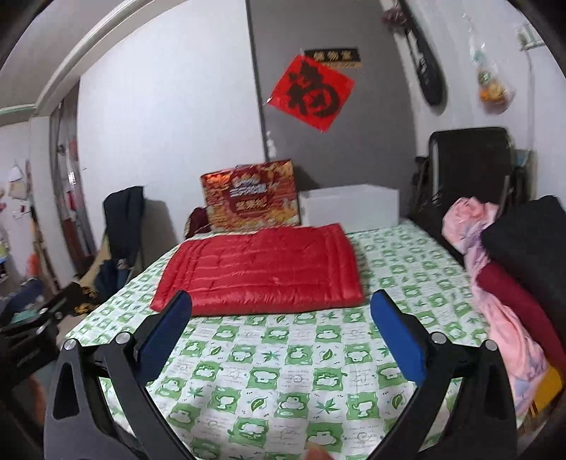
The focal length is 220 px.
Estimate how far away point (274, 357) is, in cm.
29.4
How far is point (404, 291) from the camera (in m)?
0.390
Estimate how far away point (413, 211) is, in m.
0.826
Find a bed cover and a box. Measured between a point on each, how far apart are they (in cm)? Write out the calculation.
Bed cover: at (260, 385), depth ≈ 24.5 cm
Box: at (248, 197), depth ≈ 86.9 cm
Difference in the image plane ≈ 36.7 cm
Depth difference = 86.9 - 24.5 = 62.4 cm
Distance = sqrt(difference in the image plane^2 + depth difference^2) = sqrt(36.7^2 + 62.4^2) = 72.4 cm
